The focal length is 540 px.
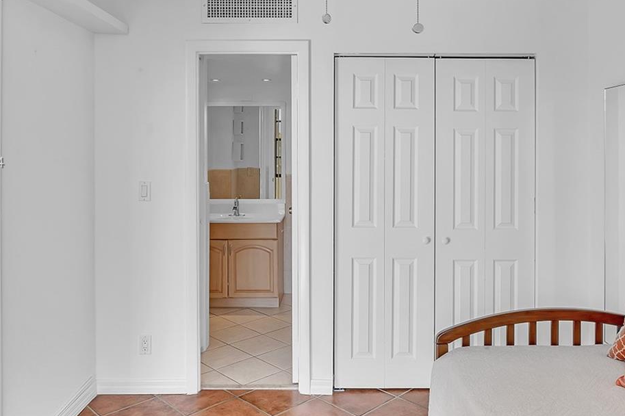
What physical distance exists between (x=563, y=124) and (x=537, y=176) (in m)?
0.35

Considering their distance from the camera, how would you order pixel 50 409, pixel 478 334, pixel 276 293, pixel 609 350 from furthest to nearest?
pixel 276 293, pixel 478 334, pixel 50 409, pixel 609 350

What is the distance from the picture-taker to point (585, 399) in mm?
1879

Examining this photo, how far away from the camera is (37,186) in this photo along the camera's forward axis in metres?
2.68

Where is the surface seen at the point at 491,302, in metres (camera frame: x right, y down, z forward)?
(1.12, 0.58, 3.38)

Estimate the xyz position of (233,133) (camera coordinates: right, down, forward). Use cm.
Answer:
(-79, -76, 540)

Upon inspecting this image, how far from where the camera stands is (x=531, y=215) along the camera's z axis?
3323 millimetres

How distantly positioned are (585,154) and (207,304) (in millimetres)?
2778

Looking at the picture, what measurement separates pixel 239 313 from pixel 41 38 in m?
3.14

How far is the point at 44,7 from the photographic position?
2.64 meters

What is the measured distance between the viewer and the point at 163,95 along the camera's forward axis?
3268mm

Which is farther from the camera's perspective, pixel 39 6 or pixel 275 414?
pixel 275 414

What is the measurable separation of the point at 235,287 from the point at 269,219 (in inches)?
28.1

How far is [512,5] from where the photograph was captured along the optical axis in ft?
10.4

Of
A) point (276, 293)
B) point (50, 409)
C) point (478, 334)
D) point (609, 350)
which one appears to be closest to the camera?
point (609, 350)

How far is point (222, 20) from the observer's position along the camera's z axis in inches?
127

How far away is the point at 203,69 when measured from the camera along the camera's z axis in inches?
145

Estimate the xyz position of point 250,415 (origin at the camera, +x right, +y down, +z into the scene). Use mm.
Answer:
(-340, 1142, 3128)

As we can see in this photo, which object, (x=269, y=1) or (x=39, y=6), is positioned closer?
(x=39, y=6)

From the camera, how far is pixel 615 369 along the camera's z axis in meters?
2.11

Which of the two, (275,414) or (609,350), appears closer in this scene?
(609,350)

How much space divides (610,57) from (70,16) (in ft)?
9.59

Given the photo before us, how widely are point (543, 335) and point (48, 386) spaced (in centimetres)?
279
